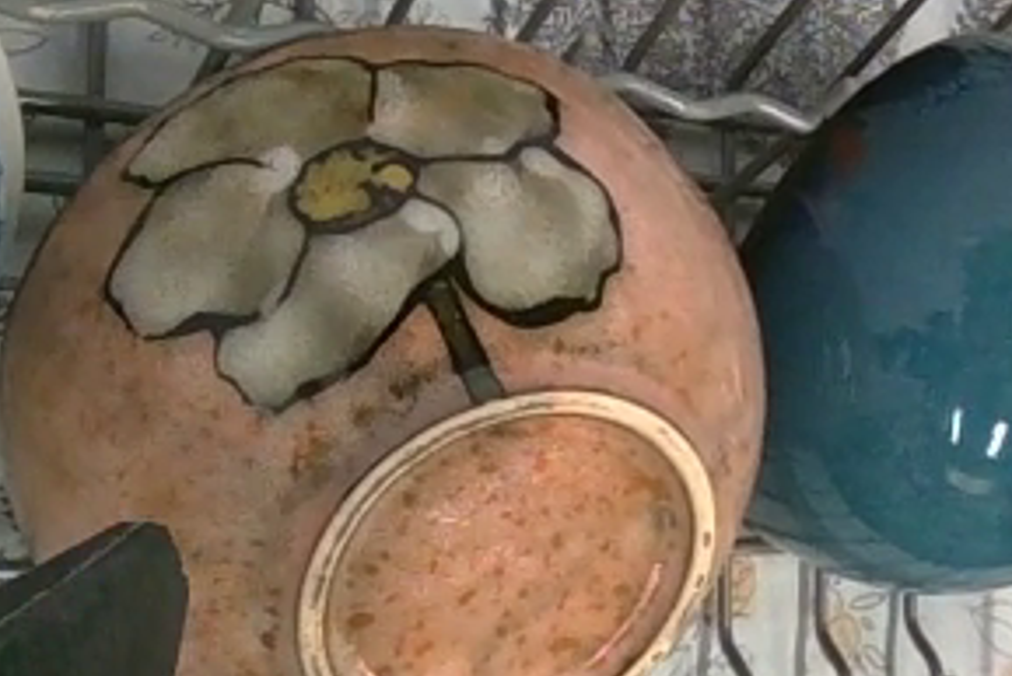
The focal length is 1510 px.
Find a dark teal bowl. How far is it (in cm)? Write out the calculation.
Pixel: (1003, 334)
Edge pixels: (985, 39), (1000, 582)
Span in pixels = sqrt((1000 - 985)^2 + (582 - 39)^2) = 543 px
Actual span ≈ 10.7 cm
Distance from the camera = focal length * actual span / span in pixels = 1510 * 10.7 / 543 = 29.8 cm
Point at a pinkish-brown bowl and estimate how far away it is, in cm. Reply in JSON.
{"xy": [383, 334], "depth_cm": 20.4}
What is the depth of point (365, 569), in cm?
20.8
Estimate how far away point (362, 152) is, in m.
0.213
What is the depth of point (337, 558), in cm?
20.2
